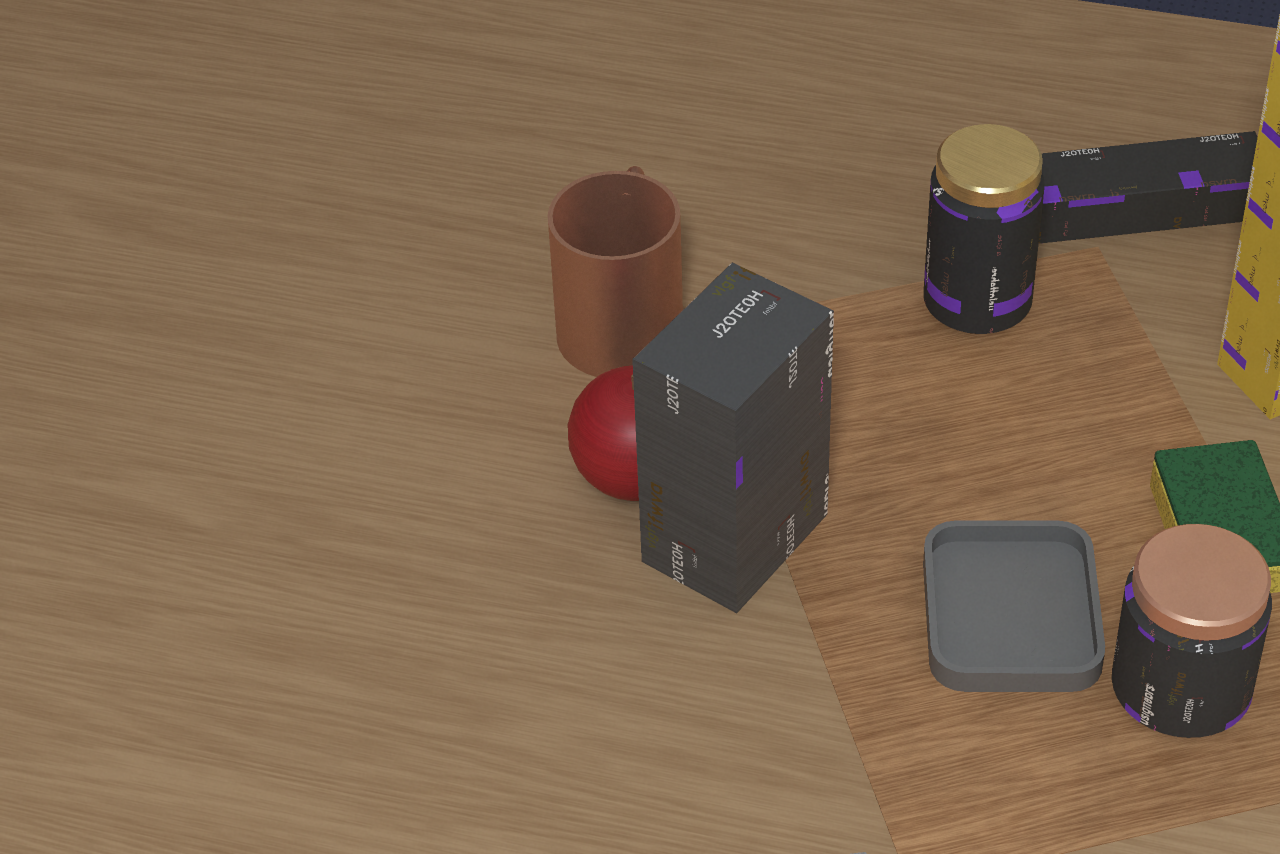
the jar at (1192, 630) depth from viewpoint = 4.5 feet
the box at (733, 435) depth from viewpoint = 4.6 feet
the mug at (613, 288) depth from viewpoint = 5.2 feet
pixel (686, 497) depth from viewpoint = 4.8 feet
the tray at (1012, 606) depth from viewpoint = 4.9 feet
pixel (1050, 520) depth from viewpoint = 5.0 feet
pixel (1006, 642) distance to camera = 4.9 feet
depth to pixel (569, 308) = 5.3 feet
